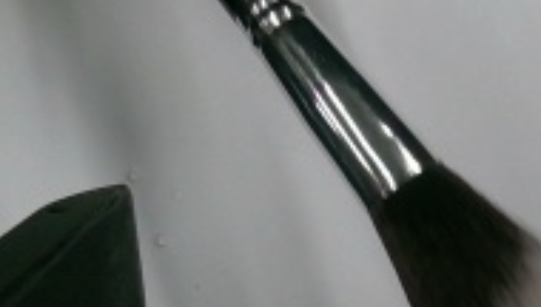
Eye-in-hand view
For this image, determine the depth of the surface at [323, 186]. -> 20 cm
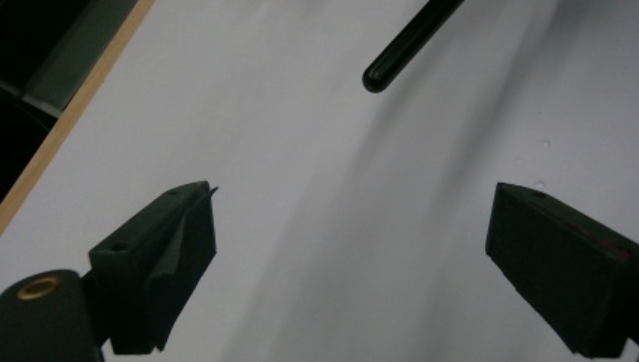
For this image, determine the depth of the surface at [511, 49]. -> 19 cm
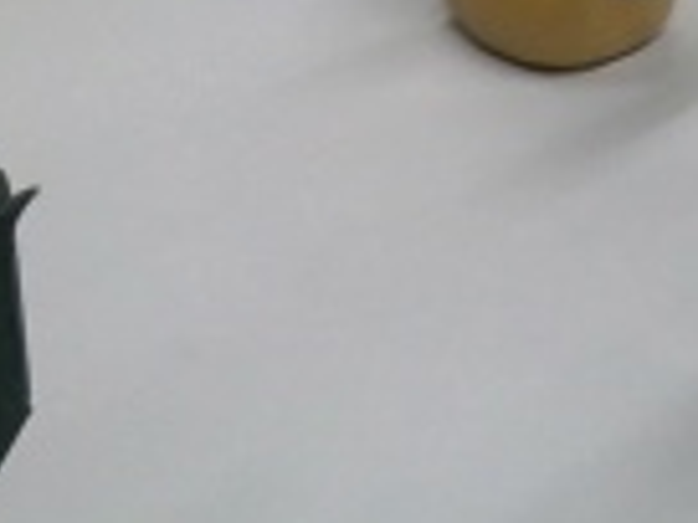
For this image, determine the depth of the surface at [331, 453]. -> 24 cm
